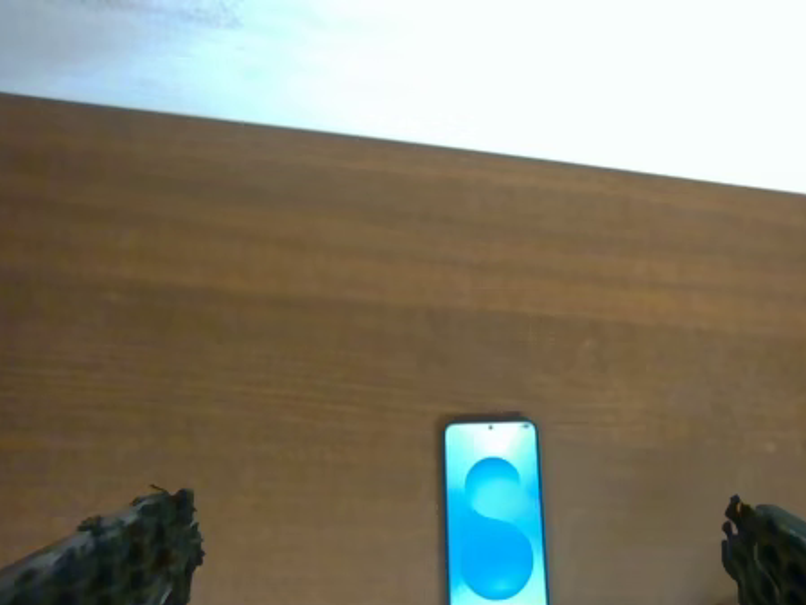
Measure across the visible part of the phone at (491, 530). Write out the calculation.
Physical size ≈ 7.3 cm
Endpoints: (448, 533), (543, 528)
Size in the image = √((543 - 448)² + (533 - 528)²) = 95 px
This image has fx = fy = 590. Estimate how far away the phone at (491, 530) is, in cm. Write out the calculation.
Distance = focal length × physical size / size in the image = 590 × 7.3 / 95 = 45.3 cm
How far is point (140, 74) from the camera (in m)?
0.443
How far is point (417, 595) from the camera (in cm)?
42.7
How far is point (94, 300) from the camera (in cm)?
44.2
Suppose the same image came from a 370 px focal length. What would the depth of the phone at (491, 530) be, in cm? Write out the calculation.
Distance = focal length × physical size / size in the image = 370 × 7.3 / 95 = 28.4 cm
